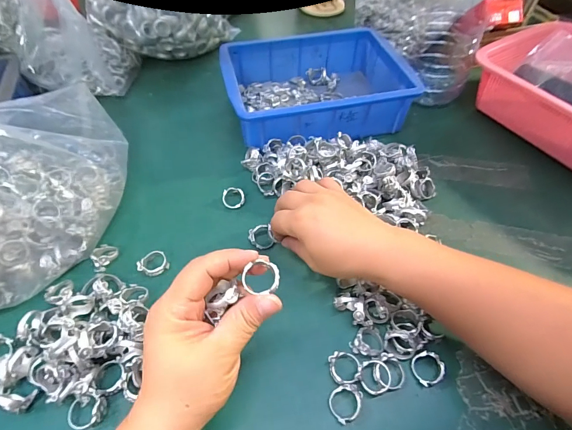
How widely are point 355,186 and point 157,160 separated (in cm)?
25.8

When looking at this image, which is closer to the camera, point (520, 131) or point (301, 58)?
point (520, 131)

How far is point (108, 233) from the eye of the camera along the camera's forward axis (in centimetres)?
36.2

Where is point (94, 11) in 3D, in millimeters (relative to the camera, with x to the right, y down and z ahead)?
(-300, -318, 511)

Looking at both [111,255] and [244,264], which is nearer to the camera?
[244,264]

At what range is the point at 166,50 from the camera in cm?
52.7

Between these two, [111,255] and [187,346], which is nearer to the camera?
[187,346]

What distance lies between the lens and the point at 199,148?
445 millimetres

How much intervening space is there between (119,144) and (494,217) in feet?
1.546

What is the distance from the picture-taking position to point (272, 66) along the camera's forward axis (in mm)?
511

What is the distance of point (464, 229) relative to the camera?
1.219ft

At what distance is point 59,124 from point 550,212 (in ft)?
1.947

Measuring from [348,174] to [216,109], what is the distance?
0.780ft

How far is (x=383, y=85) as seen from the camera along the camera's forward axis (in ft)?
1.607

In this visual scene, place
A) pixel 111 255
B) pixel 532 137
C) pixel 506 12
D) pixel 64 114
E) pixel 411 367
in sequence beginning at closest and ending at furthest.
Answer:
pixel 411 367 → pixel 111 255 → pixel 64 114 → pixel 532 137 → pixel 506 12

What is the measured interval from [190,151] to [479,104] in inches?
16.62

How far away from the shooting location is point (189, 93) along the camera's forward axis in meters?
0.520

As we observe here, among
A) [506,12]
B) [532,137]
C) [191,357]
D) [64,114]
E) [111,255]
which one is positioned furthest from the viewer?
[506,12]

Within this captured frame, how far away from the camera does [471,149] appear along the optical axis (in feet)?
1.476

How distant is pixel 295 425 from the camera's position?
25.9cm

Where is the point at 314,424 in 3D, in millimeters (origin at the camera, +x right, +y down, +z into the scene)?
(23, 166, 260)

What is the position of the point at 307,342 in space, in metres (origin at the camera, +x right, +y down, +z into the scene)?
(0.019, 0.116, 0.297)

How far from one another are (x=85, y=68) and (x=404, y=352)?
540 mm
